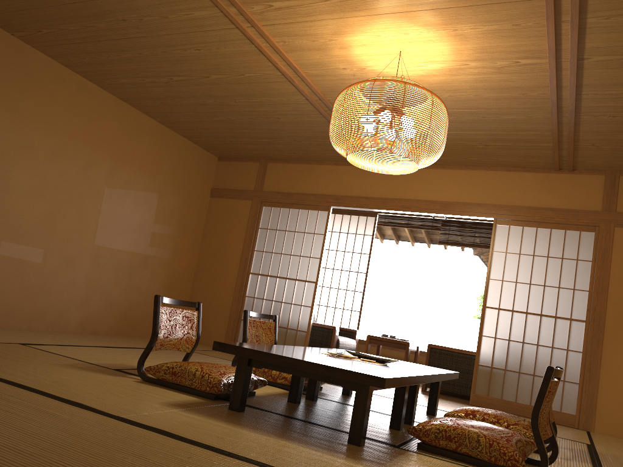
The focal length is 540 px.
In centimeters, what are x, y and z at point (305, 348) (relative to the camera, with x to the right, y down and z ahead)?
(-4, 73, 377)

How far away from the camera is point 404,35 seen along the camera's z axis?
3563 mm

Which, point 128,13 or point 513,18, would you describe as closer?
point 513,18

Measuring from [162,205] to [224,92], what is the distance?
2.00 m

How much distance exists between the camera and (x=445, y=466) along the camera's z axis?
8.31ft

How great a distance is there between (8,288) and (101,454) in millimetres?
3653

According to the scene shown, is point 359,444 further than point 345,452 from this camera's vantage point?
Yes

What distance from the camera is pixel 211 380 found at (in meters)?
3.17

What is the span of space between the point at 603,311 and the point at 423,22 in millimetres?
3360

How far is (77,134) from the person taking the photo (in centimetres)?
533

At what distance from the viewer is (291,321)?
947 centimetres

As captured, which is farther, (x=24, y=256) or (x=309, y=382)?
(x=24, y=256)

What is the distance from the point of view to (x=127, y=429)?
2.18 meters

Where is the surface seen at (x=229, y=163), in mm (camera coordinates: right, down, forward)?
(-1107, -1097, 7300)

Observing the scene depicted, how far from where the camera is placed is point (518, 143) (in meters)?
5.03

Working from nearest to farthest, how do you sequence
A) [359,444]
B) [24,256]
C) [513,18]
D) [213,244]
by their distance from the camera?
1. [359,444]
2. [513,18]
3. [24,256]
4. [213,244]

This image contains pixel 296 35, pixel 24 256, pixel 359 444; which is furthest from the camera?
pixel 24 256

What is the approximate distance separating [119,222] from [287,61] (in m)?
2.86

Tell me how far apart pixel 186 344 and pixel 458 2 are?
110 inches

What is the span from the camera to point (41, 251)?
16.7ft

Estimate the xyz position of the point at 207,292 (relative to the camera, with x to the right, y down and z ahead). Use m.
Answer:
(-1.35, 0.63, 7.03)

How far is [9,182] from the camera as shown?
15.6 feet

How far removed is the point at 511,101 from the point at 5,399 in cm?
389
